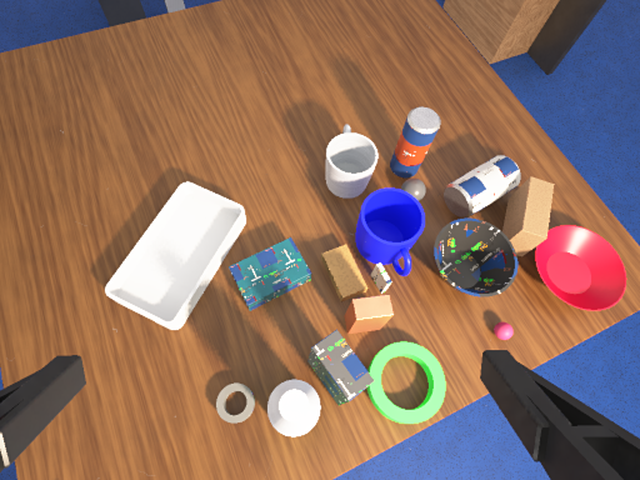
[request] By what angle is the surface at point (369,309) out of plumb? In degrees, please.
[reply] 90
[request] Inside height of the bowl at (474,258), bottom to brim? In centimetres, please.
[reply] 6.1
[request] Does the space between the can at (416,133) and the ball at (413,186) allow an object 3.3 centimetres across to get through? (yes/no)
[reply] No
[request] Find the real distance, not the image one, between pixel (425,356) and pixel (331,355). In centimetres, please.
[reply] 17.8
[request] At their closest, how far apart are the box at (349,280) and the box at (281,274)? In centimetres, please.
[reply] 3.0
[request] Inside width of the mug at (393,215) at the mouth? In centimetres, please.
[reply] 8.7
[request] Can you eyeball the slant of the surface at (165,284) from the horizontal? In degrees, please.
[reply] 0
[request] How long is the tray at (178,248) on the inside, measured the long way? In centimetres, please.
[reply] 20.9
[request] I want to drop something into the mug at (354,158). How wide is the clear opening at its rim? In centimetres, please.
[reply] 7.8
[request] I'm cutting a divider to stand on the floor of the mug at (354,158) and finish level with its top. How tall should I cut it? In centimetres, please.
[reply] 7.5
